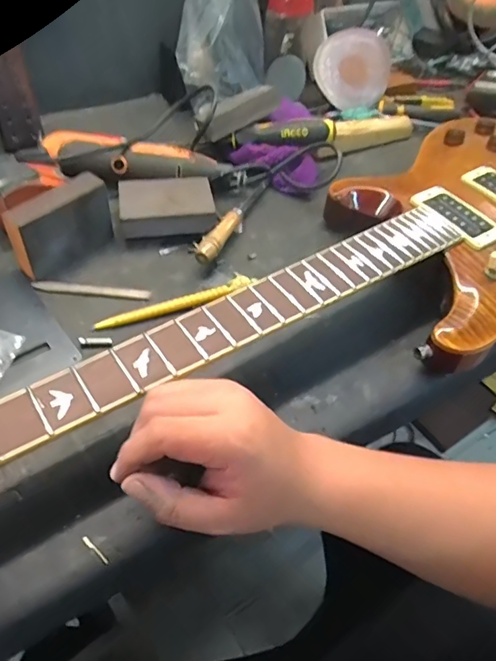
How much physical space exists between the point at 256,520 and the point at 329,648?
275 mm

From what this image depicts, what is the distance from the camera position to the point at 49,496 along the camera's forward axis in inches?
14.11

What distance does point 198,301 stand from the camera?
1.573 feet

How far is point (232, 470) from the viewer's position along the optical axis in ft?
0.948

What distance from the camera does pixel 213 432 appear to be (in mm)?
285

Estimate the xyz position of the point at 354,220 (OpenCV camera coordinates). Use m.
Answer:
(0.117, -0.121, 0.541)

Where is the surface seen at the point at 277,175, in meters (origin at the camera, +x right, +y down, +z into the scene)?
(0.037, -0.194, 0.617)

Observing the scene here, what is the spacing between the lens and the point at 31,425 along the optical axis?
1.054ft

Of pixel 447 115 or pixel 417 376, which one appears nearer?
pixel 417 376

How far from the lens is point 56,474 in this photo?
1.208ft

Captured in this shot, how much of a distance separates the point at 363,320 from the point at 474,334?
0.376 feet

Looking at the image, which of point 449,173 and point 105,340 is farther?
point 449,173

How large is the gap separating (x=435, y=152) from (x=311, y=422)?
38.5 cm

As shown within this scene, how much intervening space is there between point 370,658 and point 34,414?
1.314 feet

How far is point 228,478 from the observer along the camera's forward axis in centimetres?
29.1

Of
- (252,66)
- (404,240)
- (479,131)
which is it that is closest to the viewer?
(404,240)

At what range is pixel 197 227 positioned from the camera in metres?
0.529

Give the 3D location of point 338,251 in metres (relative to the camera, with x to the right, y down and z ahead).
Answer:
(0.084, -0.074, 0.459)

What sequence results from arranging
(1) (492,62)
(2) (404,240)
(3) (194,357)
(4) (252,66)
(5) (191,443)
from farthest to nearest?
(1) (492,62) → (4) (252,66) → (2) (404,240) → (3) (194,357) → (5) (191,443)

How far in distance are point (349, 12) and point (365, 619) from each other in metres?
0.855

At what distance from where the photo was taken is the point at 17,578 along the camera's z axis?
0.326 meters

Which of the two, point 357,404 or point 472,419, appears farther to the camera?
point 472,419

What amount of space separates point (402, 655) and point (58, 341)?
439mm
